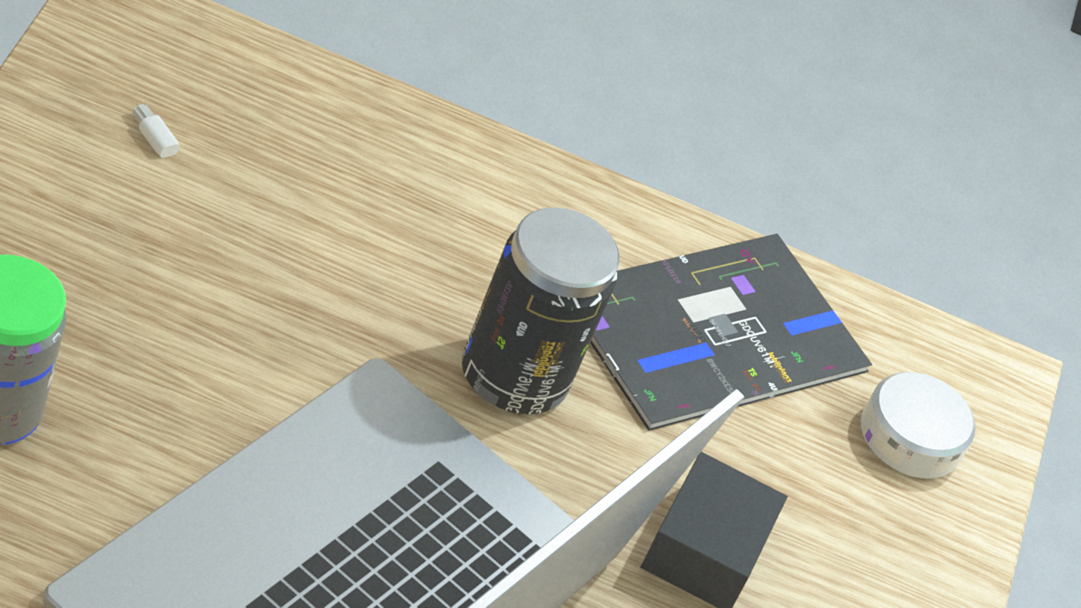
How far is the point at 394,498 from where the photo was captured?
2.091 metres

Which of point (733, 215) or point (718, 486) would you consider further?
point (733, 215)

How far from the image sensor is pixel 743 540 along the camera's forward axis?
2.114 meters

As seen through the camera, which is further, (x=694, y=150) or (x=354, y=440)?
(x=694, y=150)

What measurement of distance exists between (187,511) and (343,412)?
0.517 feet

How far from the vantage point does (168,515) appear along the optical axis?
2.025m

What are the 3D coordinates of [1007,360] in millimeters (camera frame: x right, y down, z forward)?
(379, 46, 2385)

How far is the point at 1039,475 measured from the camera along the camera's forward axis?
10.436 ft

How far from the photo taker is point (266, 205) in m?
2.269

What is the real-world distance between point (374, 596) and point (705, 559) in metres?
0.243

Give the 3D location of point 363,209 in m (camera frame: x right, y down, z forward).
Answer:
(-0.138, -0.074, 2.296)

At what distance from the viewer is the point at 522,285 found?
6.909 feet

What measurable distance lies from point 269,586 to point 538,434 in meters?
0.274

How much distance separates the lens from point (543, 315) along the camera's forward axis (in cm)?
211.2

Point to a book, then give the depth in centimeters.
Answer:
(720, 331), 230.2 centimeters

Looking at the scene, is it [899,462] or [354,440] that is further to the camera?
[899,462]

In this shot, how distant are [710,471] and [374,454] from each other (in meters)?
0.247

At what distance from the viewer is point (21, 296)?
1.974 m

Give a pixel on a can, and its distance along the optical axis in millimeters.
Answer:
[917,425], 2256 millimeters
